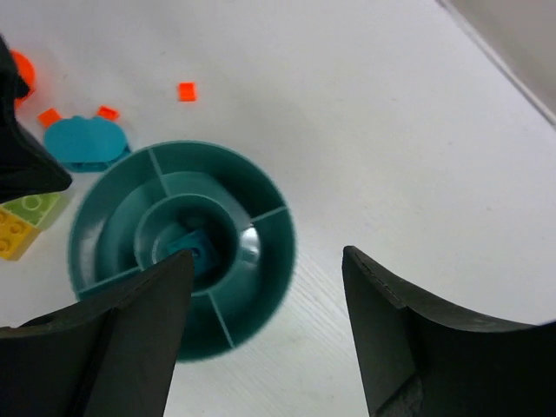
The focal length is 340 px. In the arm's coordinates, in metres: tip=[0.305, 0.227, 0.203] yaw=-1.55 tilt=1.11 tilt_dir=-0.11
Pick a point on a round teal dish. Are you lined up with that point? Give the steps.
Round teal dish: at (194, 195)
Spot straight below the gripper: (245, 264)
Error right in the picture ≈ -0.031 m
Error up in the picture ≈ 0.041 m
Picture right, in the arm's axes = (cos(yaw), sin(yaw)) = (cos(-1.55), sin(-1.55)) = (0.021, -1.000)
Picture up, in the arm's axes = (-sin(yaw), cos(yaw)) = (1.000, 0.021)
Move = error right × picture right + error up × picture up = -0.031 × (0.021, -1.000) + 0.041 × (1.000, 0.021) = (0.040, 0.032) m
New position = tip + move = (0.305, 0.227) + (0.040, 0.032) = (0.345, 0.259) m
Length of the move = √(0.040² + 0.032²) = 0.051 m
Lined up (within 0.02 m)? 0.051 ≥ 0.02, so no
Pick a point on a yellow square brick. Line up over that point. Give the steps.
Yellow square brick: at (18, 234)
Spot straight below the gripper: (245, 264)
Error right in the picture ≈ -0.165 m
Error up in the picture ≈ 0.028 m
Picture right, in the arm's axes = (cos(yaw), sin(yaw)) = (cos(-1.55), sin(-1.55)) = (0.021, -1.000)
Picture up, in the arm's axes = (-sin(yaw), cos(yaw)) = (1.000, 0.021)
Move = error right × picture right + error up × picture up = -0.165 × (0.021, -1.000) + 0.028 × (1.000, 0.021) = (0.025, 0.166) m
New position = tip + move = (0.305, 0.227) + (0.025, 0.166) = (0.330, 0.393) m
Length of the move = √(0.025² + 0.166²) = 0.168 m
Lined up to begin with (within 0.02 m)? 0.168 ≥ 0.02, so no
